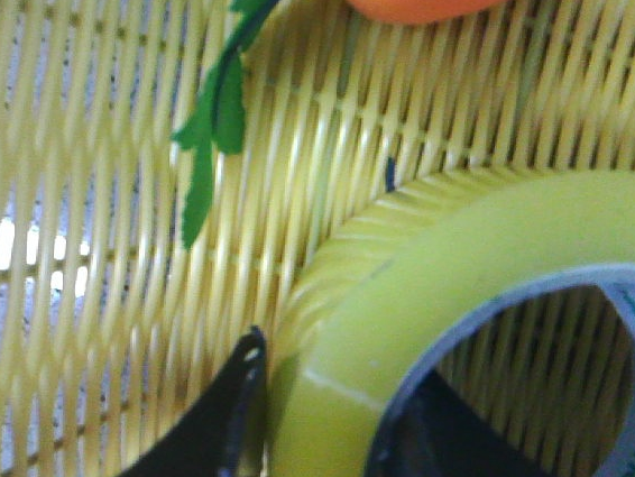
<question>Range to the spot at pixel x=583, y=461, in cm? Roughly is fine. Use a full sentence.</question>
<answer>The spot at pixel x=583, y=461 has a depth from the camera of 15 centimetres.</answer>
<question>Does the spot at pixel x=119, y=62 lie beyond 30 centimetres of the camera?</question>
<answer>no</answer>
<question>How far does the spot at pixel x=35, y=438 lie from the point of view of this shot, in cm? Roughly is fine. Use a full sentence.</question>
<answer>In camera coordinates, the spot at pixel x=35, y=438 has a depth of 14 centimetres.</answer>
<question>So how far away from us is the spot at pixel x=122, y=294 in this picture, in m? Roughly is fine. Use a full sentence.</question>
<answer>Along the camera's viewing axis, the spot at pixel x=122, y=294 is 0.13 metres out.</answer>
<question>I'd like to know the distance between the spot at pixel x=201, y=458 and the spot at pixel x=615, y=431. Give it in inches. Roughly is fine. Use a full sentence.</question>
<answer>The direct distance between the spot at pixel x=201, y=458 and the spot at pixel x=615, y=431 works out to 5 inches.</answer>
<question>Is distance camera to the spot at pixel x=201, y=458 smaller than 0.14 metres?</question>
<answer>yes</answer>
